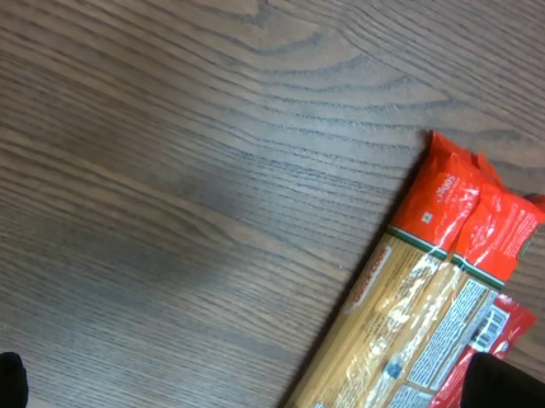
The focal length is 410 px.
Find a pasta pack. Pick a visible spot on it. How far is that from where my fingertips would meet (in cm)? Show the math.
Where the fingertips would meet: at (233, 376), depth ≈ 9.5 cm
Pasta pack: at (446, 253), depth ≈ 24.7 cm
Forward = object depth - fingertip depth = 24.7 - 9.5 = 15.2 cm
Right of the fingertips ≈ 12.6 cm
Down from the fingertips ≈ -2.0 cm
Straight-line distance = √(forward² + right² + down²) = √(15.2² + 12.6² + (-2.0)²) = 19.8 cm
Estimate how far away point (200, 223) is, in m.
0.263
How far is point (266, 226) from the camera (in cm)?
26.7
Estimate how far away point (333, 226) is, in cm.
27.2
